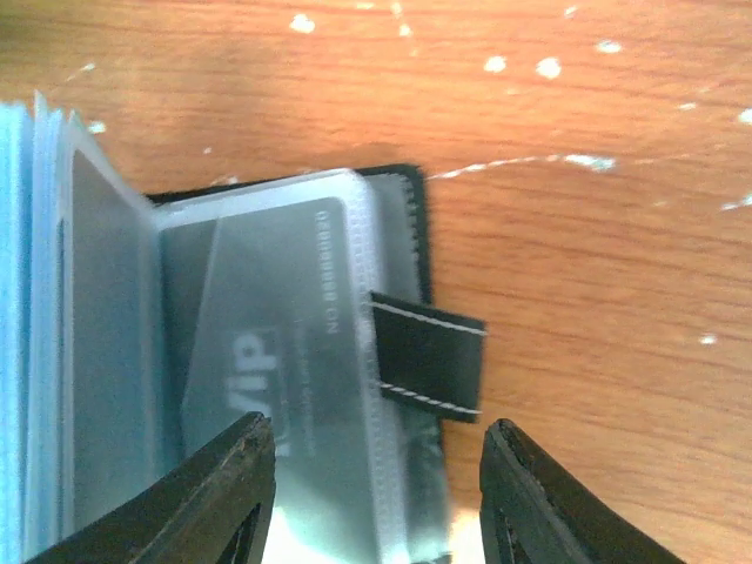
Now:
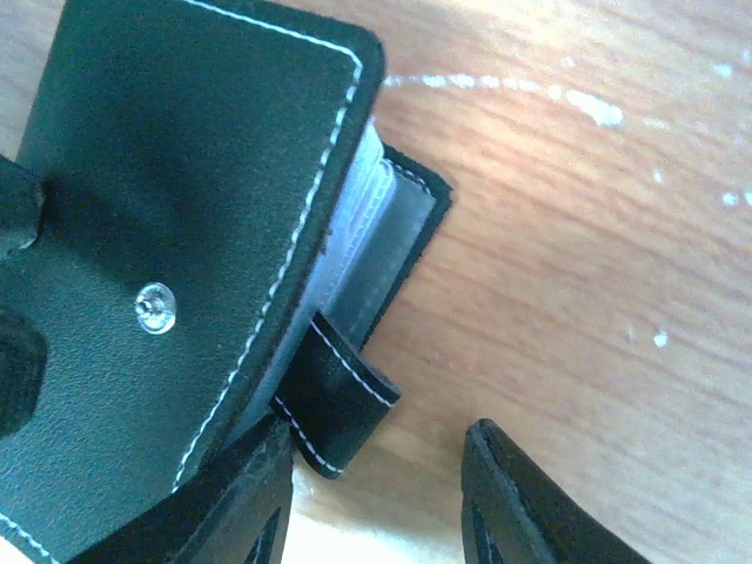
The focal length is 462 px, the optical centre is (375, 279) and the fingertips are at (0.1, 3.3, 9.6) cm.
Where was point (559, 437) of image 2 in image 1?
[643, 448]
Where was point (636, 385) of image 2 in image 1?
[700, 385]
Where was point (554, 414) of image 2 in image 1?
[632, 427]
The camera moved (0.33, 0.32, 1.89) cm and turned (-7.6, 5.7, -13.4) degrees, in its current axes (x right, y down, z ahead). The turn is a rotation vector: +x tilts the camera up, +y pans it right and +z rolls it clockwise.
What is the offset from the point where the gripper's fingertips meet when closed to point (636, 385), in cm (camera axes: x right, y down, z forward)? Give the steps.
Same point in image 1: (700, 385)
Lens distortion: small
With the camera's turn undone = (700, 385) rotated by (7.6, -5.7, 13.4) degrees = (605, 379)
Disparity in x = 605 - 636 = -31 px
Pixels from centre = 605 - 375 = 230 px
Depth = (focal length * move right - pixels from centre * move ahead) / disparity = (462 * 0.33 - 230 * 1.89) / (-31) = (152.46 - 434.7) / (-31) = -282.24 / (-31) = 9.1 cm
Right of the camera = (x - centre x) * depth / focal length = (636 - 375) * 9.1 / 462 = 5.1 cm
Down from the camera = (y - centre y) * depth / focal length = (385 - 279) * 9.1 / 462 = 2.1 cm
From the fingertips = (right, down, depth) - fingertips = (5.1, 2.1, 9.1) - (0.1, 3.3, 9.6) = (5.0, -1.2, -0.5) cm
If I closed now, would that point be between the fingertips? no
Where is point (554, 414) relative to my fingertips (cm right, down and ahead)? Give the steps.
Same point in image 1: (632, 427)
Lens distortion: small, but there's too little parallax to triangulate reliably
Depth: about 9.5 cm
Right of the camera = (x - centre x) * depth / focal length = (554 - 375) * 9.5 / 462 = 3.7 cm
Down from the camera = (y - centre y) * depth / focal length = (414 - 279) * 9.5 / 462 = 2.8 cm
From the fingertips = (right, down, depth) - fingertips = (3.7, 2.8, 9.5) - (0.1, 3.3, 9.6) = (3.6, -0.5, -0.1) cm
If I closed now, would that point be between the fingertips? maybe
